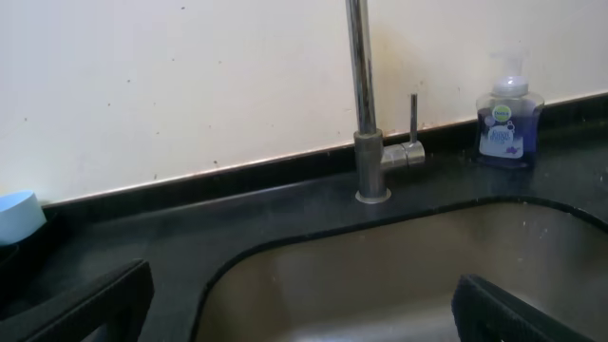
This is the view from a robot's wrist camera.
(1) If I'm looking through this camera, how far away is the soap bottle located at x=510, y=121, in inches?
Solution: ~16.4 in.
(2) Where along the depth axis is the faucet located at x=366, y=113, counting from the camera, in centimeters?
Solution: ~37.9 cm.
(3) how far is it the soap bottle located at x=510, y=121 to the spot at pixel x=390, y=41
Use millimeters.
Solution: ~197 mm.
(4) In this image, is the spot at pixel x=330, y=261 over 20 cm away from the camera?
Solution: Yes.
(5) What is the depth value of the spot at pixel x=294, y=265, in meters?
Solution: ~0.374 m.
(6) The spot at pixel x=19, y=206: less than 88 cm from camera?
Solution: Yes.
